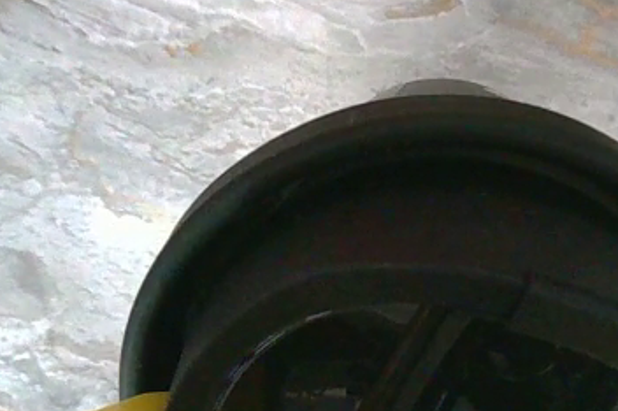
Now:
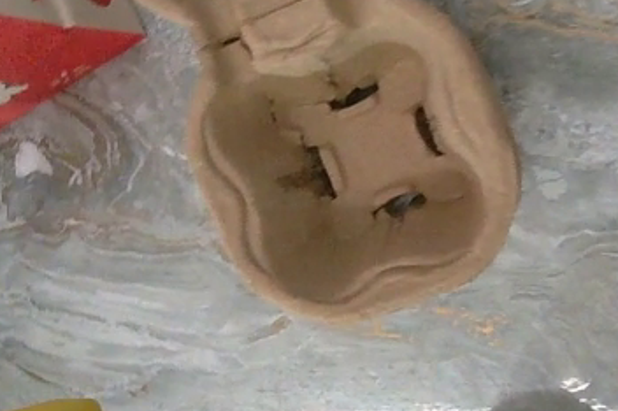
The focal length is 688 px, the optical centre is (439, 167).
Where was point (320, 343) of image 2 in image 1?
[493, 46]
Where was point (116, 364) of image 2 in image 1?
[156, 0]
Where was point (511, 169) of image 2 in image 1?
out of view
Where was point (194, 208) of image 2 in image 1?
out of view
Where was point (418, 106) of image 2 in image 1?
out of view
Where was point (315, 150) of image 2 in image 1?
out of view
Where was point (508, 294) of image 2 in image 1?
out of view
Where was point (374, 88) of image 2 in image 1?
out of view
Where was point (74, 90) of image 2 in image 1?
out of view
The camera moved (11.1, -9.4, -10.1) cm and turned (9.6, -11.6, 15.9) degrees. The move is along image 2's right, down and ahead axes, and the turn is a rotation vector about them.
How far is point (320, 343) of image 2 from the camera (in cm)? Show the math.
In image 1: (493, 46)
Lens distortion: small
Corrected for the turn = (493, 46) rotated by (-9.6, 11.6, -15.9) degrees = (613, 130)
Disparity in x = 613 − 320 = 293 px
Pixels from centre = 613 − 439 = 174 px
Depth = (focal length × move right − pixels from centre × move ahead) ÷ disparity = (688 × 11.1 − 174 × (-10.1)) ÷ 293 = (7636.8 − (-1757.4)) ÷ 293 = 9394.2 ÷ 293 = 32.1 cm
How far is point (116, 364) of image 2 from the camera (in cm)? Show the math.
In image 1: (156, 0)
Lens distortion: small
Corrected for the turn = (156, 0) rotated by (-9.6, 11.6, -15.9) degrees = (294, 182)
Disparity in y = 182 − 364 = -182 px
Pixels from centre = 182 − 167 = 15 px
Depth = (focal length × move down − pixels from centre × move ahead) ÷ disparity = (688 × (-9.4) − 15 × (-10.1)) ÷ (-182) = (-6467.2 − (-151.5)) ÷ (-182) = -6315.7 ÷ (-182) = 34.7 cm
